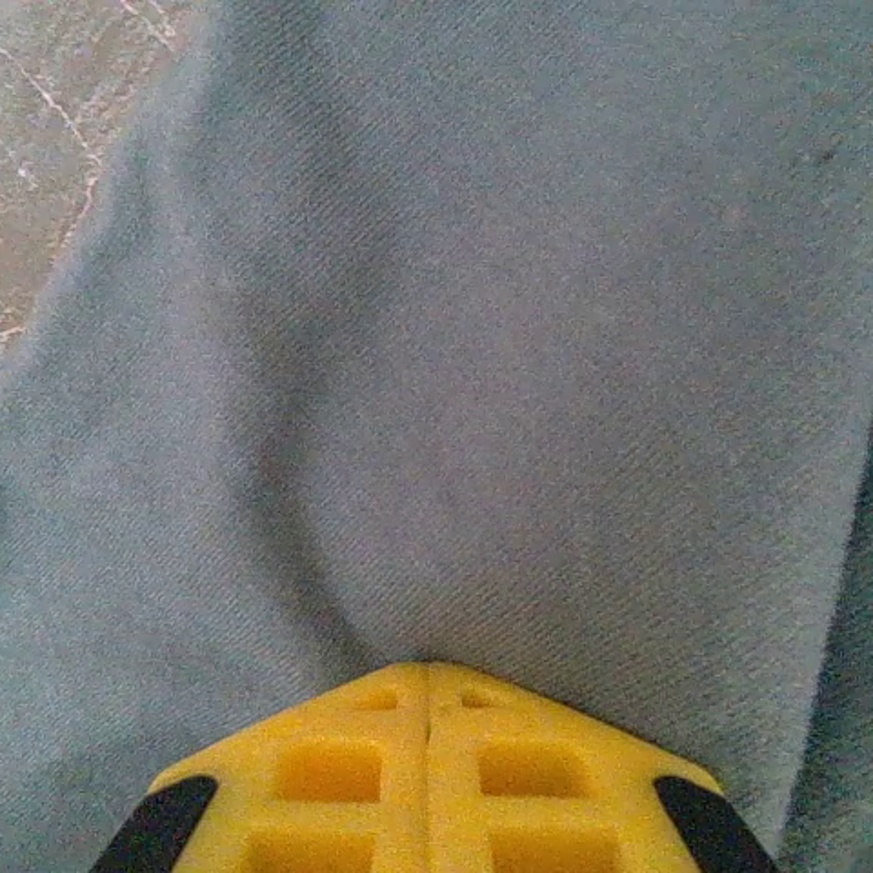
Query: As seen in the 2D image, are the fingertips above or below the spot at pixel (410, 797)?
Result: Above.
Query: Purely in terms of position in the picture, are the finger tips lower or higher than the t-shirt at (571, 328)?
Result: Lower.
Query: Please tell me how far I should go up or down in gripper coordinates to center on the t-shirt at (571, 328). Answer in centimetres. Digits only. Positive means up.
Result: 4.7
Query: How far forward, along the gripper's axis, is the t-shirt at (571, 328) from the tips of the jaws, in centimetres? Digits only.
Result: 1.1
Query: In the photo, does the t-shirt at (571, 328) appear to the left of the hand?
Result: Nope.
